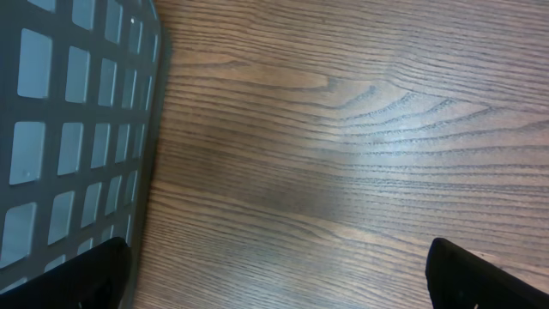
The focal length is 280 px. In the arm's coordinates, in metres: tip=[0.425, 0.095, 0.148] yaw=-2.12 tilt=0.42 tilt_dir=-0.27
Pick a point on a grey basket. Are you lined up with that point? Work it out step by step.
Grey basket: pixel (82, 51)
Where the gripper would land: (295, 184)
Error right in the image ≈ -0.101 m
Error up in the image ≈ 0.082 m
Image right, in the arm's axes = (cos(yaw), sin(yaw)) = (cos(-2.12), sin(-2.12)) = (-0.522, -0.853)
Image up, in the arm's axes = (-sin(yaw), cos(yaw)) = (0.853, -0.522)
Move = error right × image right + error up × image up = -0.101 × (-0.522, -0.853) + 0.082 × (0.853, -0.522) = (0.123, 0.043) m
Target = tip + move = (0.425, 0.095) + (0.123, 0.043) = (0.548, 0.138) m
Distance to move = √(0.123² + 0.043²) = 0.130 m
Lined up (within 0.02 m)? 0.130 ≥ 0.02, so no
